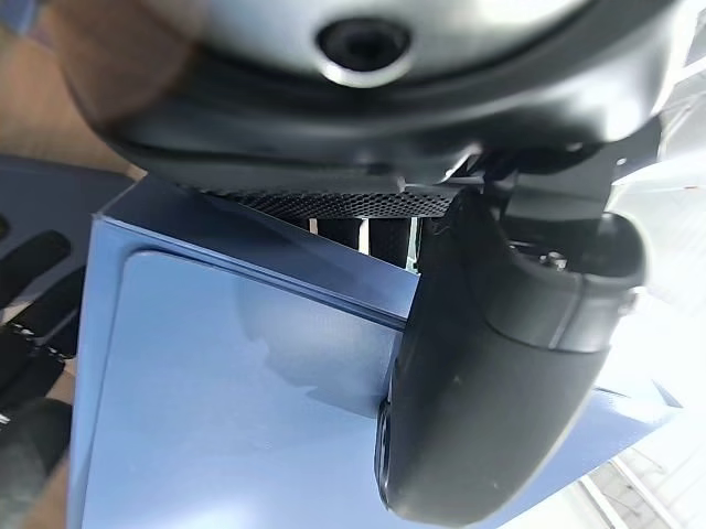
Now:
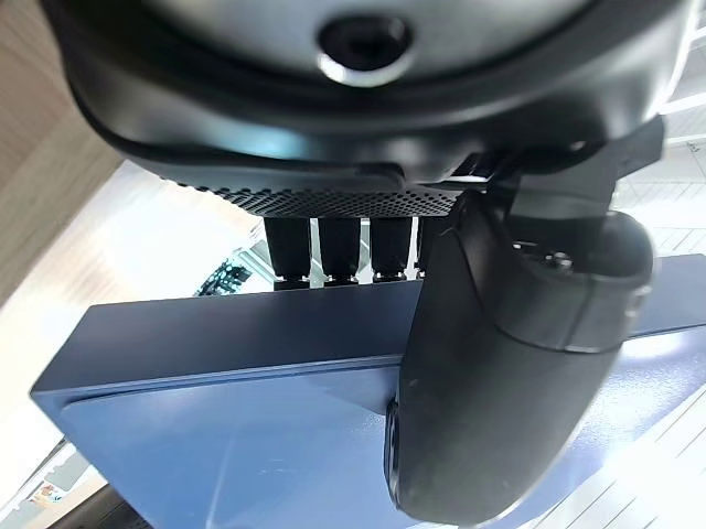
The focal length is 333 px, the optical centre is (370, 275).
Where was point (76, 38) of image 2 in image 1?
on the gripper
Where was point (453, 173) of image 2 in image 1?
on the gripper
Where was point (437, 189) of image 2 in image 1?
on the gripper
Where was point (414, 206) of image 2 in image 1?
on the gripper
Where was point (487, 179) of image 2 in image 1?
on the gripper
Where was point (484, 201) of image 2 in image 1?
on the gripper
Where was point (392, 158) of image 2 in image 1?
on the gripper
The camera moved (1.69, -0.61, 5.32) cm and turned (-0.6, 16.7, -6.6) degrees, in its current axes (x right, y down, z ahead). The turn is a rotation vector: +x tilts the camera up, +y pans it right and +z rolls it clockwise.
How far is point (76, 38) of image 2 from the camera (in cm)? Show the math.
Match in image 1: it moves with the camera, so can't triangulate
Depth ≈ 4.1 cm
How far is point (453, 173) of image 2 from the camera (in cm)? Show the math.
Match in image 1: it moves with the camera, so can't triangulate
Depth ≈ 6.8 cm
